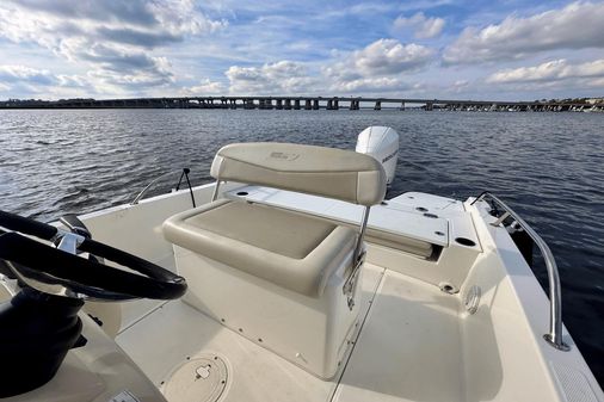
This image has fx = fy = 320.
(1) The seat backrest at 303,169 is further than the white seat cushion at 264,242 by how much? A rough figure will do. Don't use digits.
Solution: twenty-three centimetres
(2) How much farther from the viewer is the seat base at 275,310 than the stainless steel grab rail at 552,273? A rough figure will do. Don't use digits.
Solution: twenty-eight centimetres
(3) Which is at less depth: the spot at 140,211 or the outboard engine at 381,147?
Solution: the spot at 140,211
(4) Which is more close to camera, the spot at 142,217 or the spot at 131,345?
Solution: the spot at 131,345
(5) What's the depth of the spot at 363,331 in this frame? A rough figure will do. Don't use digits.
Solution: one hundred sixty-one centimetres
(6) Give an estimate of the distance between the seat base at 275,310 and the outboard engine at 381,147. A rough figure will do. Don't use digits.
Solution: two hundred forty-six centimetres
